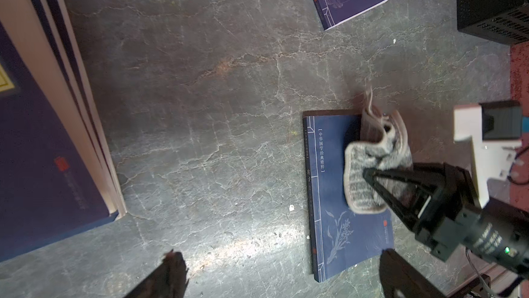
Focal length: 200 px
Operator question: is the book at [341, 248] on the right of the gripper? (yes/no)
Yes.

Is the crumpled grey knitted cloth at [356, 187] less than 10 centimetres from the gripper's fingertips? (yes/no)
No.

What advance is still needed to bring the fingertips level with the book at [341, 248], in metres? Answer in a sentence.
The along-axis distance from the fingertips to the book at [341, 248] works out to 0.116 metres.

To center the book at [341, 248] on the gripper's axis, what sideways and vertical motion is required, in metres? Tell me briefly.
Move the gripper 0.074 metres right and 0.140 metres down.

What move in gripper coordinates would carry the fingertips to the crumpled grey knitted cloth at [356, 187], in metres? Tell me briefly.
Shift 0.095 metres right, 0.076 metres down and 0.149 metres forward.

